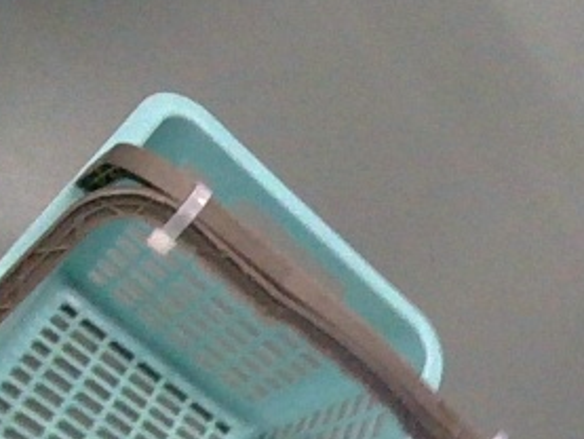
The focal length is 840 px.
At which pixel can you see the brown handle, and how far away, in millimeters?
(302,300), 382 millimeters

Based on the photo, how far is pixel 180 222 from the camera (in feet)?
1.206

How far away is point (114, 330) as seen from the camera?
0.690 m

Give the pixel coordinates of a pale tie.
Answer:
(182, 212)

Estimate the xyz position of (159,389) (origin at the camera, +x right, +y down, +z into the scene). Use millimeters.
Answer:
(-107, 139, 692)

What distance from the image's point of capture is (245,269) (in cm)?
37.3

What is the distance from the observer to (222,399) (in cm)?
71.9

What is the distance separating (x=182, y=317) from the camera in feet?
2.229

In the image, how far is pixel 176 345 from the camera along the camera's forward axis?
0.694m

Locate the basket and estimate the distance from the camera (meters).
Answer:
(49, 421), 0.627 meters

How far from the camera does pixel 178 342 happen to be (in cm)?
69.2

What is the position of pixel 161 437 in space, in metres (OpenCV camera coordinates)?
(-0.103, 0.174, 0.673)

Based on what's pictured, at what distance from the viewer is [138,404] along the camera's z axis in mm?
672
